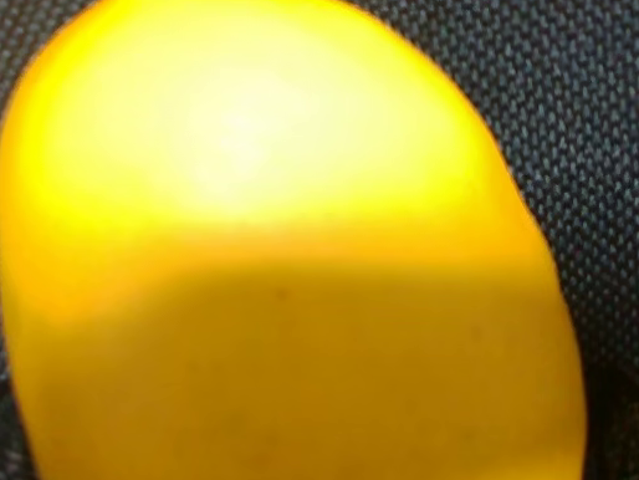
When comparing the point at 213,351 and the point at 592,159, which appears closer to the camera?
the point at 213,351

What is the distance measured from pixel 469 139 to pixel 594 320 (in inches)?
2.30

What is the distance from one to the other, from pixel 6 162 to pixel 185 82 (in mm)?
19

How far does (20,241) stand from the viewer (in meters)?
0.068

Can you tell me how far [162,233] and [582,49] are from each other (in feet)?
0.234

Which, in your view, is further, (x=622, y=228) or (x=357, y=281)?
(x=622, y=228)

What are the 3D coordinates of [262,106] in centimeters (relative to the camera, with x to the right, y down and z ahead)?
(-0.5, -1.2, 6.6)

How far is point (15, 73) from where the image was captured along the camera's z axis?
0.108 meters

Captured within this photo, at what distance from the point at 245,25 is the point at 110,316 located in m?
0.029

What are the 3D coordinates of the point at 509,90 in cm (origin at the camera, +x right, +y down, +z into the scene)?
(2.7, -2.1, 10.9)

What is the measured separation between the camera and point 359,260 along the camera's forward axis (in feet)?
0.216

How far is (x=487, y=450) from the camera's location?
0.232ft

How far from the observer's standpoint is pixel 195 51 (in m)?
0.067

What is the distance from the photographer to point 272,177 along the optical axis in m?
0.065

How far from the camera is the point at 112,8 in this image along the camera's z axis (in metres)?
0.070

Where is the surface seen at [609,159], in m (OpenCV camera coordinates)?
(0.042, -0.012, 0.112)

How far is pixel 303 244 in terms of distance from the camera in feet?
0.212

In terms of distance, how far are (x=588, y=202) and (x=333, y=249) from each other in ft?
0.205

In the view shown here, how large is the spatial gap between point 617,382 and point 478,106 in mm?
45

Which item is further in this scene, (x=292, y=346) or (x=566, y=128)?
(x=566, y=128)

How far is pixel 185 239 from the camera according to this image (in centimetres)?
6.4
